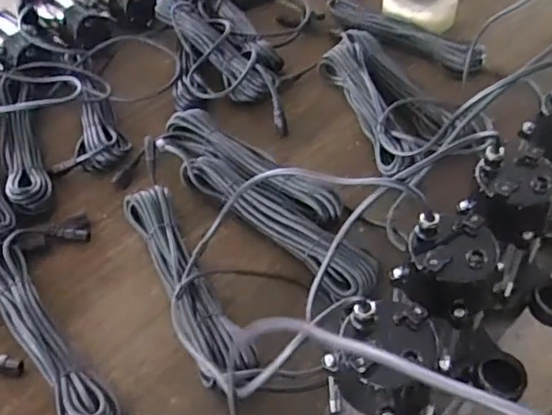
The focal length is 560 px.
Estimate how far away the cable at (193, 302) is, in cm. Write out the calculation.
Edge pixels: (132, 193), (223, 390)
Actual size ≈ 29.3 cm
Apparent size = sqrt((223 - 132)^2 + (390 - 193)^2) = 217 px
Depth = focal length * actual size / apparent size = 560 * 29.3 / 217 = 75.6 cm
